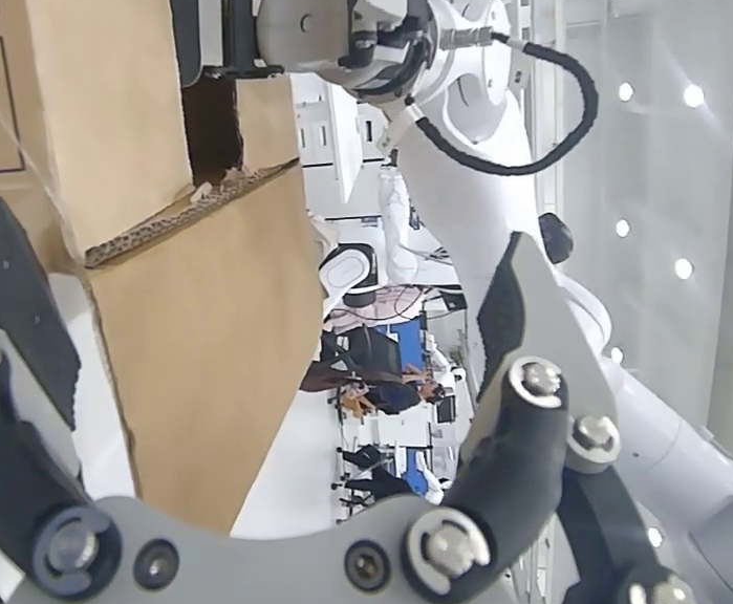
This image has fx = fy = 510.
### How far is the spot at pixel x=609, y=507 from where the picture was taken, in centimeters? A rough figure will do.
9 centimeters

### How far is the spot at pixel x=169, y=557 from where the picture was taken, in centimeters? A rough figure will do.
7 centimeters

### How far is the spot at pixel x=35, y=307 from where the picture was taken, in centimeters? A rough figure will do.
9 centimeters

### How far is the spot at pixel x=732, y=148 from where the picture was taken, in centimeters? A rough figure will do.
673 centimeters

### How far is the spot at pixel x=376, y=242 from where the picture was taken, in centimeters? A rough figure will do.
207 centimeters

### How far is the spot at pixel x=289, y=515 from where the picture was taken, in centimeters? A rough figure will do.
380 centimeters

